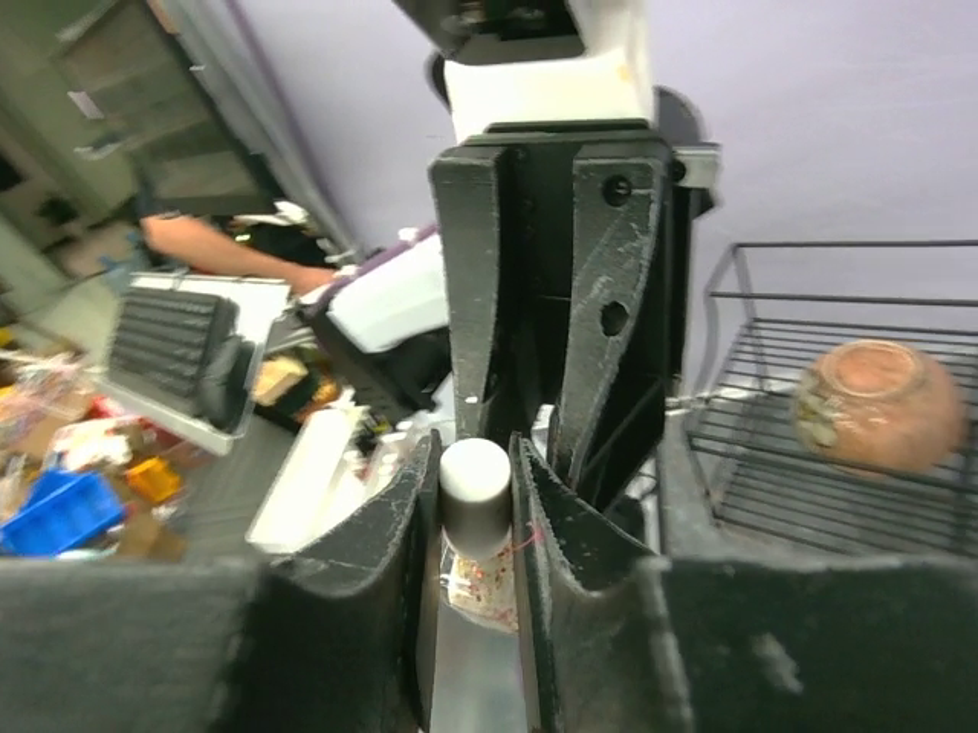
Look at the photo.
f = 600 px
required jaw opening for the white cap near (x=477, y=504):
1.4 centimeters
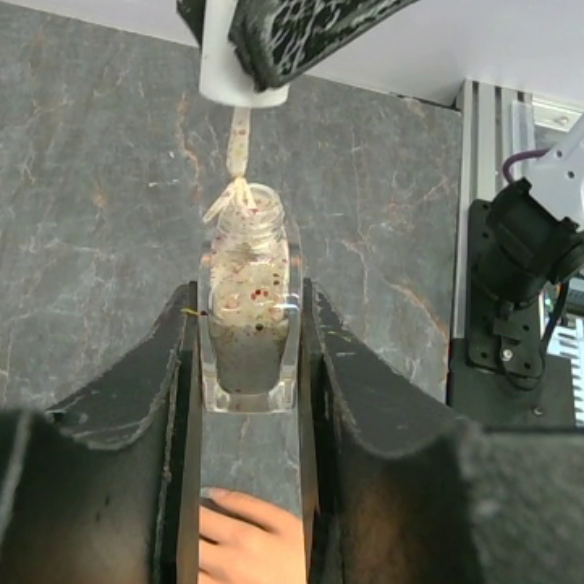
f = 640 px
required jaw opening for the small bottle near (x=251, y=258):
1.9 centimeters
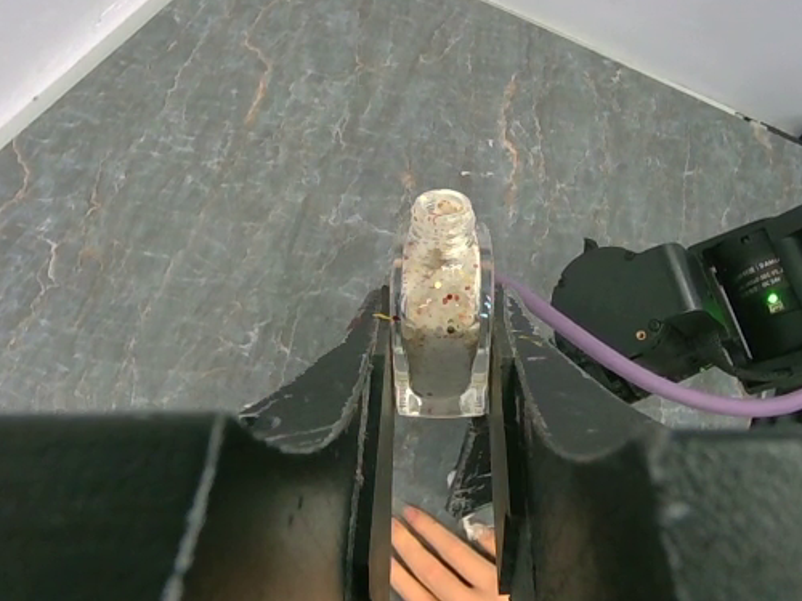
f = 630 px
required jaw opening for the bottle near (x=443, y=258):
2.0 centimeters
